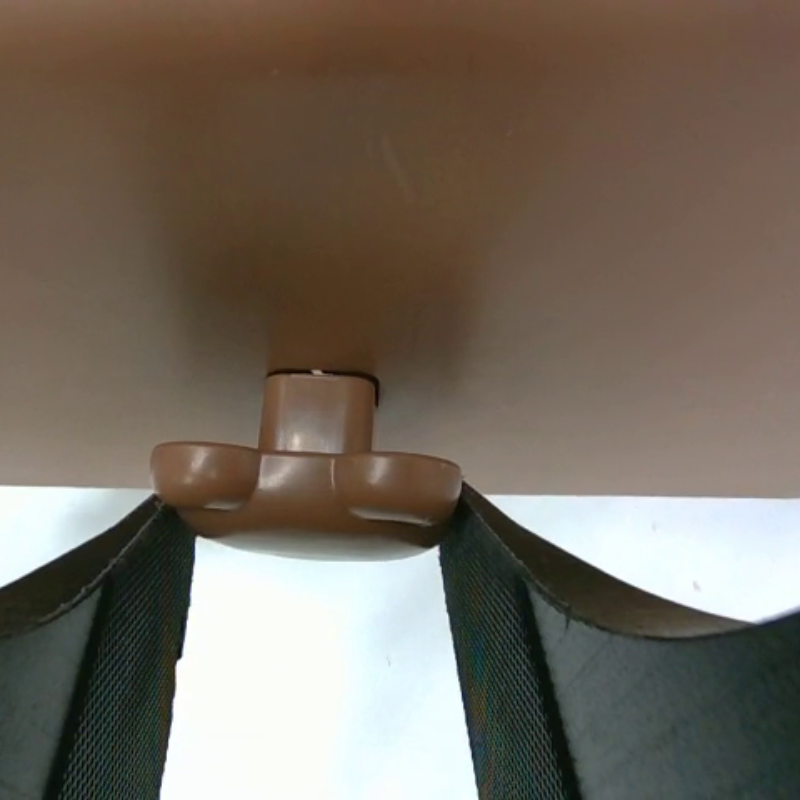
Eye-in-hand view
- sideways offset of the bear knob near <309, 484> from fingertips: 0.001 m to the left
